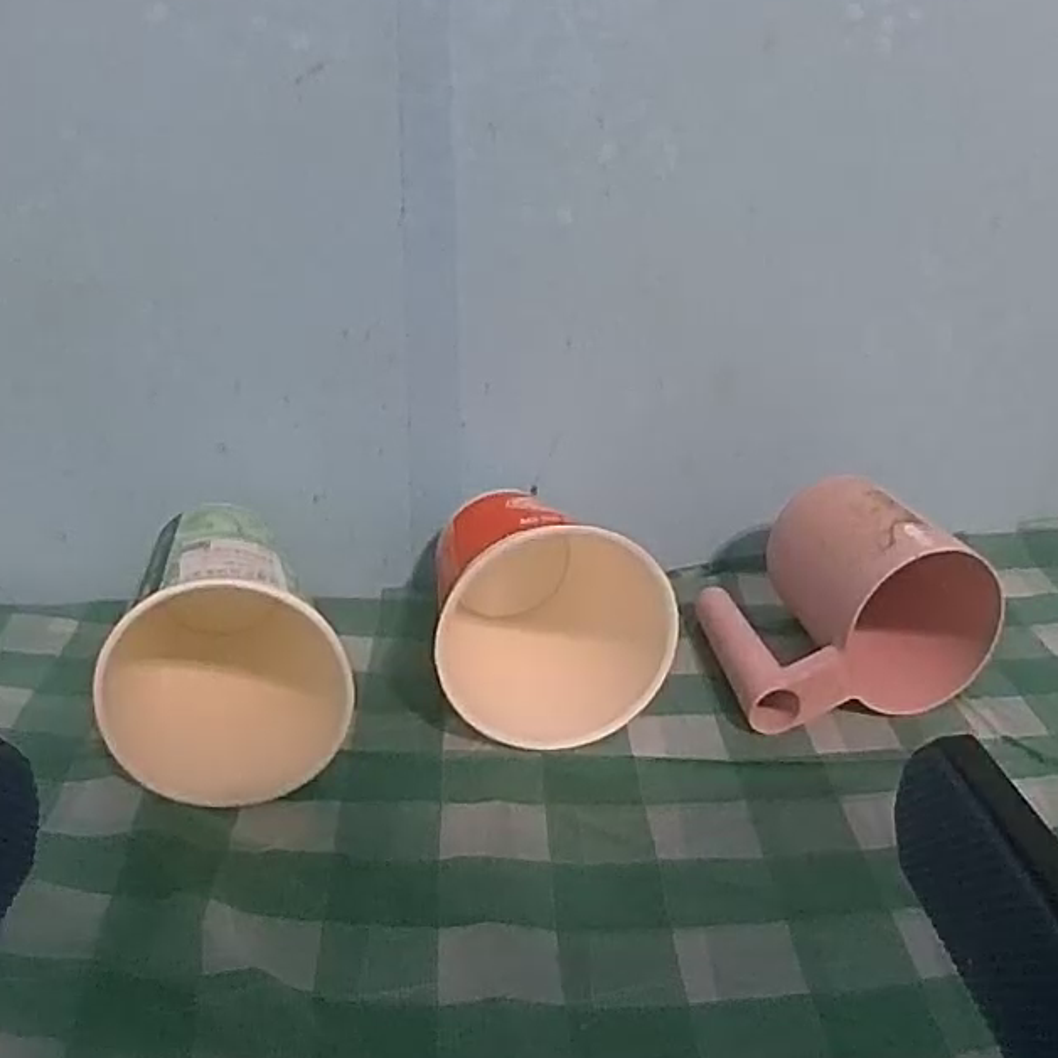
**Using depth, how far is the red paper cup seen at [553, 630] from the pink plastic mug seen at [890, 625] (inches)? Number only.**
5.9

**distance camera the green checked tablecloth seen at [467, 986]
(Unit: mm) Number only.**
260

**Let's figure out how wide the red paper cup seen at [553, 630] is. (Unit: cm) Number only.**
8.9

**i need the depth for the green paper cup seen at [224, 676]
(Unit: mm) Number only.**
374

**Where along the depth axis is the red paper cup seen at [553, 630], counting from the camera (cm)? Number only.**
40.2

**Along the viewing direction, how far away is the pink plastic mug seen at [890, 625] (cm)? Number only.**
41.6

